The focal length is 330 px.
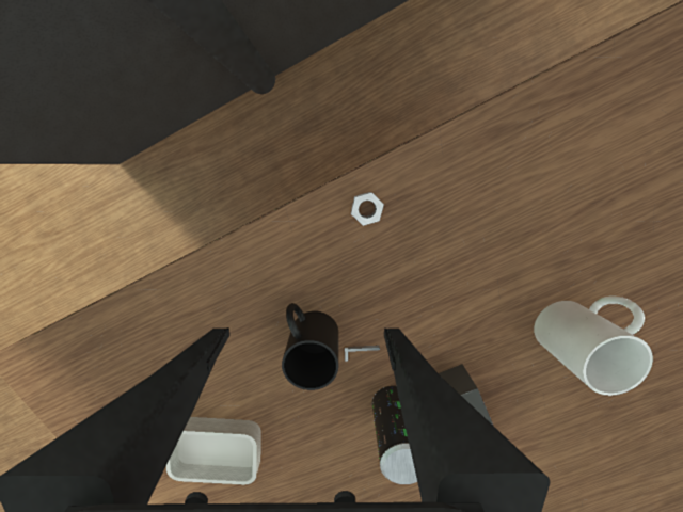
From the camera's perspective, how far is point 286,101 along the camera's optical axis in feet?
3.31

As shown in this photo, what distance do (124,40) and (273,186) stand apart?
1.924 ft

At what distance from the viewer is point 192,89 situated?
79.9 centimetres

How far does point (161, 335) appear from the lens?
50.2 centimetres

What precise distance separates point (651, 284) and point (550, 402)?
23.8 cm

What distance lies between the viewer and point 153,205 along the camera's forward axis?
109.3 centimetres

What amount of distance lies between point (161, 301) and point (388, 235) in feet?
1.15

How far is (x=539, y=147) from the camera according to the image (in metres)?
0.43

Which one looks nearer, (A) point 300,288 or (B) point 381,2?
(A) point 300,288

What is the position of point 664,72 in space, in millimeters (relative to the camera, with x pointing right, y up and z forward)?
(404, 231, 408)

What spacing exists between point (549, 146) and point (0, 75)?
764mm

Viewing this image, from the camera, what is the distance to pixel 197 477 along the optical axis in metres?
0.54

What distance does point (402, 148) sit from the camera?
43.1 centimetres

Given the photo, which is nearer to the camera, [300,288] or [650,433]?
[300,288]

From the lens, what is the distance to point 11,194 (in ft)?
3.55

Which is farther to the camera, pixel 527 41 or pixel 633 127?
pixel 527 41

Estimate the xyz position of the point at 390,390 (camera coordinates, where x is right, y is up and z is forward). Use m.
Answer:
(0.076, -0.212, 0.511)
